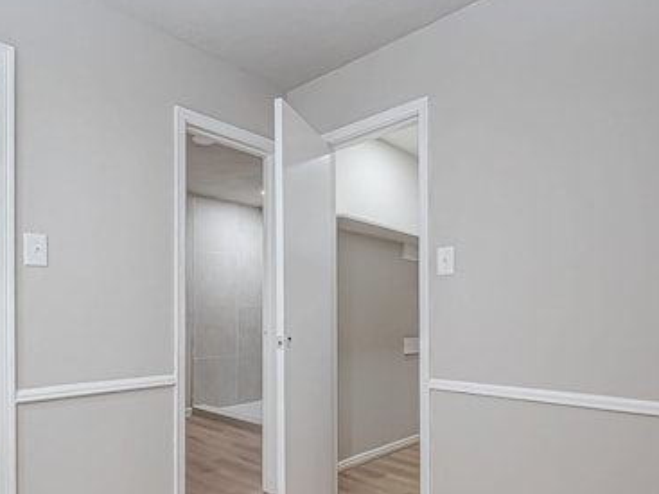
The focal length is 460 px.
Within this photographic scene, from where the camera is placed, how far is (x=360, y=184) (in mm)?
3382

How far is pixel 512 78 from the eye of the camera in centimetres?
215

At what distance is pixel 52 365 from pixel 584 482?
215 cm

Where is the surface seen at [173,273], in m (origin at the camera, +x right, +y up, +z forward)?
(-0.80, -0.14, 2.29)

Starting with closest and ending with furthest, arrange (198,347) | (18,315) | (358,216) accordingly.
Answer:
(18,315) → (358,216) → (198,347)

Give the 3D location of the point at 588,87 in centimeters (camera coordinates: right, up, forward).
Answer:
(100, 61, 195)

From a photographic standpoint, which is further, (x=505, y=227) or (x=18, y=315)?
(x=505, y=227)

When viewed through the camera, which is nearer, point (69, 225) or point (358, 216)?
point (69, 225)

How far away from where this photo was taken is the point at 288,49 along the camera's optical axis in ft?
8.56

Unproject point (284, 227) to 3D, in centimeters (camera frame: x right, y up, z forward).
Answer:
(-22, 9, 217)

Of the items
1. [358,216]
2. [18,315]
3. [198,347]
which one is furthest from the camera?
[198,347]

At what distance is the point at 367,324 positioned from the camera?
11.5 feet

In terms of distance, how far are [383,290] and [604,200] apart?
198 cm

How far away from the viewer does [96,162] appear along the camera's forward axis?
2038 mm

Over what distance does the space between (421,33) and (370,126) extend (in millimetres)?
506

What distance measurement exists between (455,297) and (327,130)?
1293 mm

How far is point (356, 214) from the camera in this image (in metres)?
3.27

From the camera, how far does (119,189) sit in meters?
2.11

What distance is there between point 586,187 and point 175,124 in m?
1.89

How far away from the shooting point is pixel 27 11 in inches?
73.8

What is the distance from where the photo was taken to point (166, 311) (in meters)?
2.25

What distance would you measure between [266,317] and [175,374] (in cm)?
87

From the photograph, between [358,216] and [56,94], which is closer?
[56,94]
